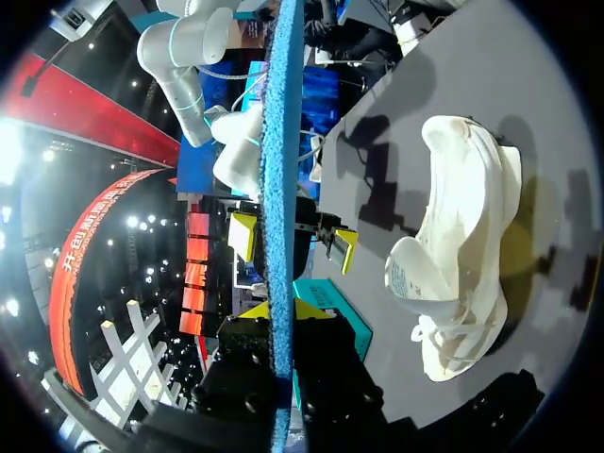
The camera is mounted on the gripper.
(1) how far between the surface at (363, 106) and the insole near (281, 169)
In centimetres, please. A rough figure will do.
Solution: 59 centimetres
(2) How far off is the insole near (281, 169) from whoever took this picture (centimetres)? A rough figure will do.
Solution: 5 centimetres
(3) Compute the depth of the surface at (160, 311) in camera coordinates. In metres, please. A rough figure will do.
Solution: 4.79 metres
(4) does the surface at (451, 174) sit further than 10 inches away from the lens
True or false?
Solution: False
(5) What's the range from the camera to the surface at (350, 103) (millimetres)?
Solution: 2257 millimetres
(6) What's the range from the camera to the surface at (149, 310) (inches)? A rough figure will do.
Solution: 170 inches
